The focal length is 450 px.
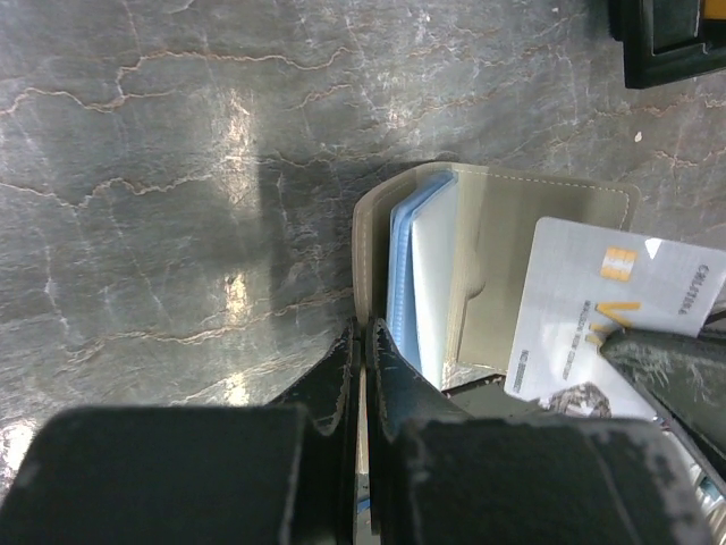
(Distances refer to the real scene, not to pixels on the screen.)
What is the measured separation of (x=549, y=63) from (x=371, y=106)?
9.7cm

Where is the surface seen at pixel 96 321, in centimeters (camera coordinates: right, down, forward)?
(-8.8, 1.5, 14.1)

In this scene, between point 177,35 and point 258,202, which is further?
point 258,202

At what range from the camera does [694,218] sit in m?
0.352

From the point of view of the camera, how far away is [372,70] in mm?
158

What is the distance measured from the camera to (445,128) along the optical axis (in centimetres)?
18.5

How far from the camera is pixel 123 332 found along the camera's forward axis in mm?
147

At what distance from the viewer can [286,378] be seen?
192mm

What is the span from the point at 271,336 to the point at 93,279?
0.067 metres

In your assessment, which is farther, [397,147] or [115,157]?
[397,147]

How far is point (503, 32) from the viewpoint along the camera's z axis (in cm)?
18.2

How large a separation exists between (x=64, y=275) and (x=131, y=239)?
21 millimetres

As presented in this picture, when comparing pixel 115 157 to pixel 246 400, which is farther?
pixel 246 400

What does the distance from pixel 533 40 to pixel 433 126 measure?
0.062 m

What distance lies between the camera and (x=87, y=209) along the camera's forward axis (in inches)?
5.04

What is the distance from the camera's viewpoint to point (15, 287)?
126mm

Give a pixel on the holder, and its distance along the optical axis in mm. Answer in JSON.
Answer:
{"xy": [499, 221], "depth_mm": 183}

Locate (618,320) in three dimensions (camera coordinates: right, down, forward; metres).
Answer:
(0.085, 0.016, 0.150)
